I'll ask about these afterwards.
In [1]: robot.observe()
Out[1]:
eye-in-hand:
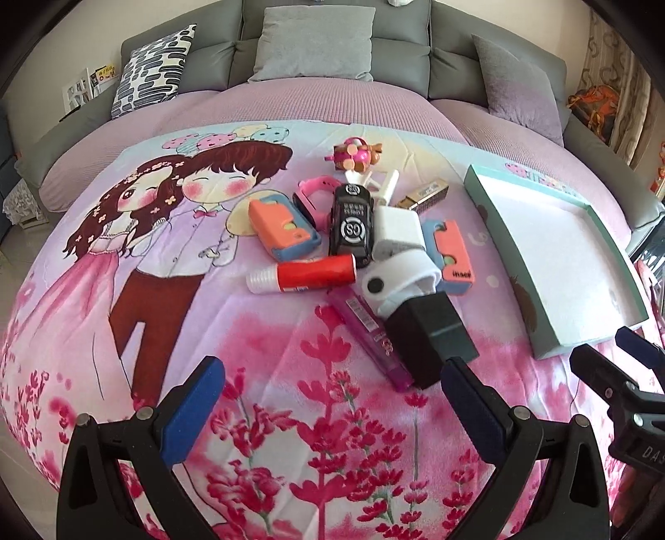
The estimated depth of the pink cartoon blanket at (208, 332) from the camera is 15.6 cm.
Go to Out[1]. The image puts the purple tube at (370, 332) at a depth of 15.7 cm.
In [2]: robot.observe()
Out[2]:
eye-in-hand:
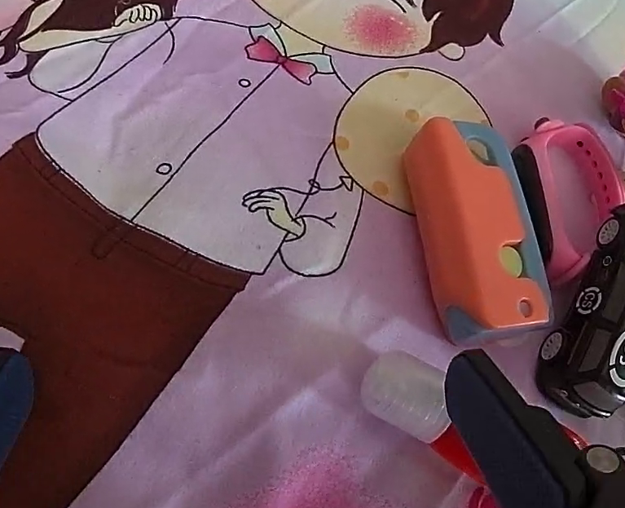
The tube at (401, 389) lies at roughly 12.5 cm from the camera.
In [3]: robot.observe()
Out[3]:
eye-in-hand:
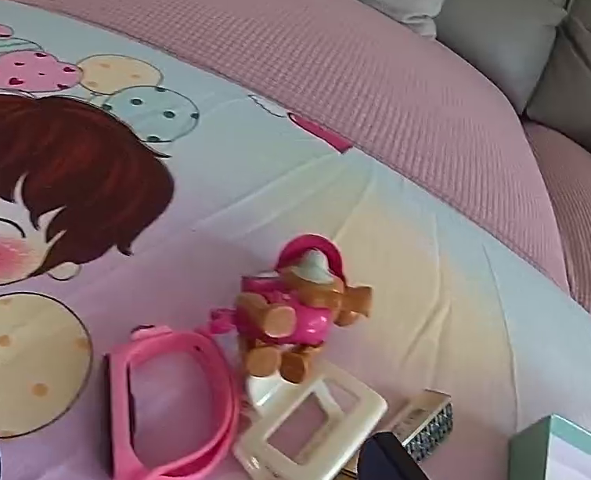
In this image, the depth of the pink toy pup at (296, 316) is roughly 16.7 cm.
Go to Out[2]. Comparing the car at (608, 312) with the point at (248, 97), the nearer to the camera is the car at (608, 312).
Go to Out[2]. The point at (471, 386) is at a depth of 10.6 cm.
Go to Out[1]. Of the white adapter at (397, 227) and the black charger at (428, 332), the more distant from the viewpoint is the white adapter.
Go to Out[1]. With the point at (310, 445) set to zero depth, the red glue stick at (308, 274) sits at 4.4 cm.
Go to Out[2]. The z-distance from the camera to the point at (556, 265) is 15.8 cm.
